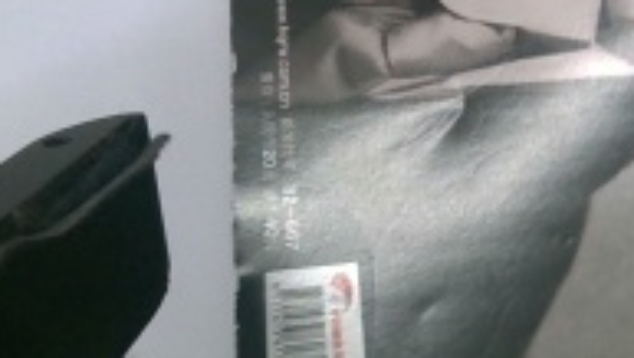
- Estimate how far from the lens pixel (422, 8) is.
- about 13.8 centimeters
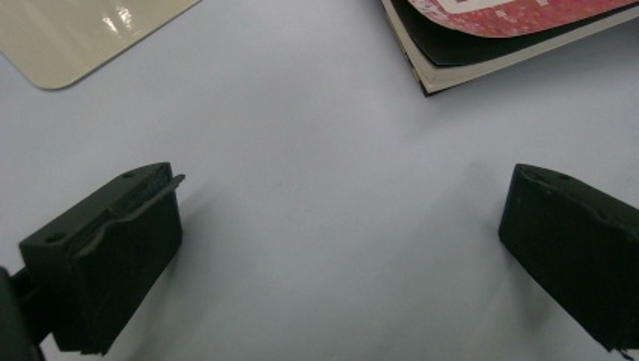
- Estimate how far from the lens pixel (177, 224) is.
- about 8.6 centimeters
